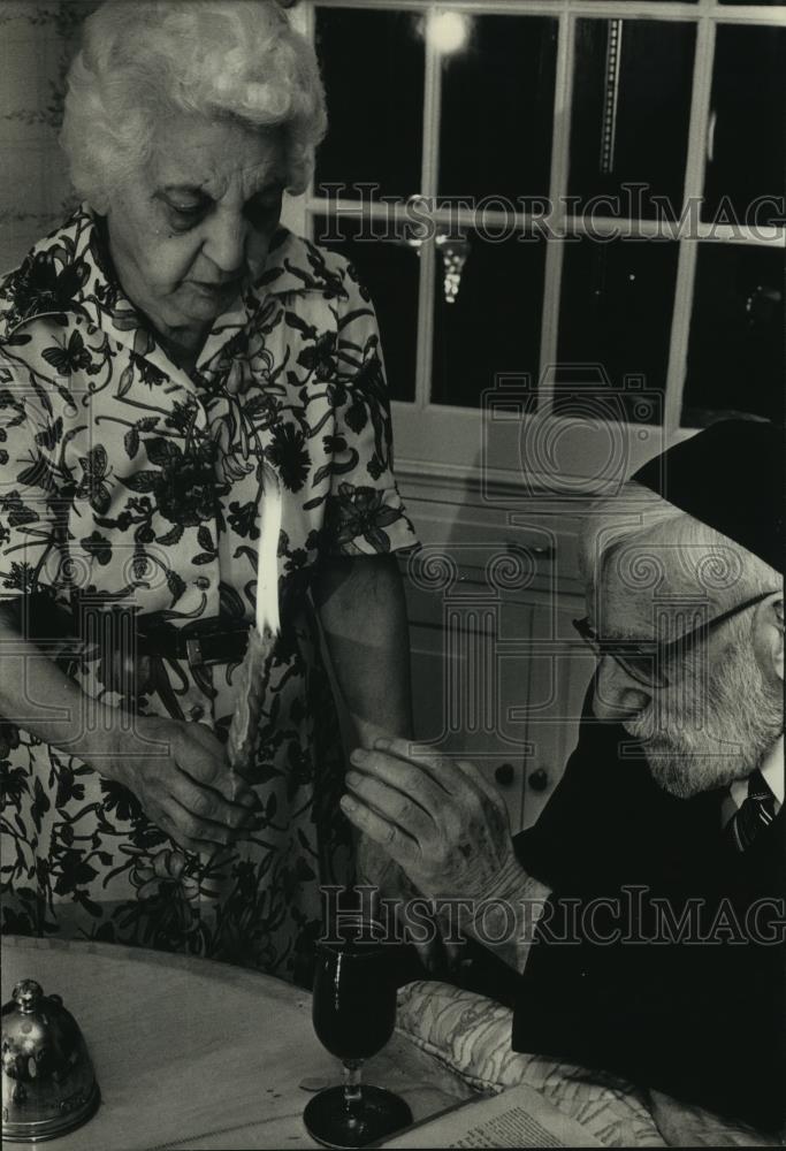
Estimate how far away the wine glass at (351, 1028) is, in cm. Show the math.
Edges: (348, 931), (371, 1147)
Physical span ≈ 22.8 cm
Span in the image = √((371 − 348)² + (1147 − 931)²) = 217 px
Focal length ≈ 1240 px
Depth = focal length × physical span / span in the image = 1240 × 22.8 / 217 = 130.3 cm
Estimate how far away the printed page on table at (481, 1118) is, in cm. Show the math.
Edges: (385, 1145), (601, 1145)
Physical span ≈ 22.6 cm
Span in the image = 601 − 385 = 216 px
Depth = focal length × physical span / span in the image = 1240 × 22.6 / 216 = 129.7 cm
